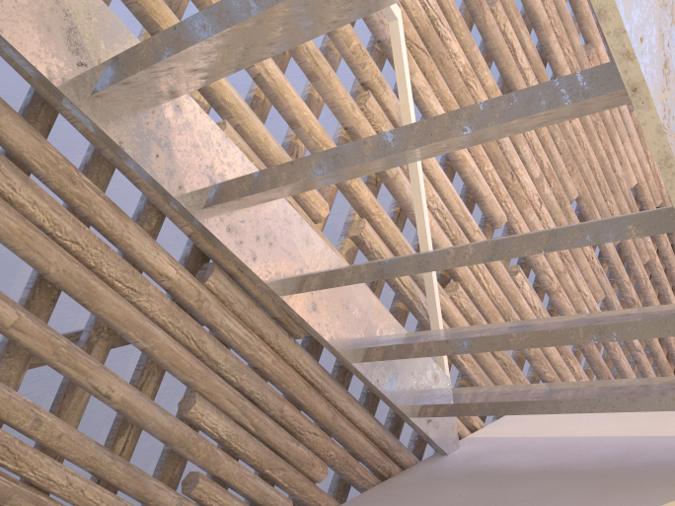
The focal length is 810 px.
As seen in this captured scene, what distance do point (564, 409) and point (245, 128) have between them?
54 cm

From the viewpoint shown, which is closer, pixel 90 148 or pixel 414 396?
pixel 90 148

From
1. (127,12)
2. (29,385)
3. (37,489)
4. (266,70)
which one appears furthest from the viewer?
(127,12)

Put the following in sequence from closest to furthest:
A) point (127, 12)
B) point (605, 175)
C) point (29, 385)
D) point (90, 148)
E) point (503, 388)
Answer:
point (90, 148)
point (503, 388)
point (605, 175)
point (29, 385)
point (127, 12)

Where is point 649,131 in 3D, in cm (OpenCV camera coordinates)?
(24, -9, 71)

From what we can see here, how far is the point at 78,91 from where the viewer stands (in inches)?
36.5

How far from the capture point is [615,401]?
41.9 inches

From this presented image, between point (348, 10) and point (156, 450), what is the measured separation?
233 centimetres

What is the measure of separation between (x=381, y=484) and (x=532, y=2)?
3.20 ft

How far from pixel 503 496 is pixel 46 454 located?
1.89 feet

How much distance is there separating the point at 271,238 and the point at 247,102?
0.77ft

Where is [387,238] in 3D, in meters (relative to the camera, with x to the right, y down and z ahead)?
(0.08, -0.02, 1.35)

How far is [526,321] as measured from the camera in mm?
1125

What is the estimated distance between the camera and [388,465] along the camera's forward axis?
4.14 feet

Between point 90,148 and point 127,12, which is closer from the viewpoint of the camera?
point 90,148

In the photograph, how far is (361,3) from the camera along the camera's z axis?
796 mm

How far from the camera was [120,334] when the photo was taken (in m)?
0.96

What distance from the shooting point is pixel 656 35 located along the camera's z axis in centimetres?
69

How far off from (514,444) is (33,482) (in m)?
0.78

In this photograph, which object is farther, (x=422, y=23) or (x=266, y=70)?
(x=422, y=23)

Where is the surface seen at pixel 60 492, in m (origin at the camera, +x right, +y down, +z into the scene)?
(-0.29, 0.24, 0.84)

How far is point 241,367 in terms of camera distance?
3.49 feet

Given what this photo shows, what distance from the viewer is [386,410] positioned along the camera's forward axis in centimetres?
371
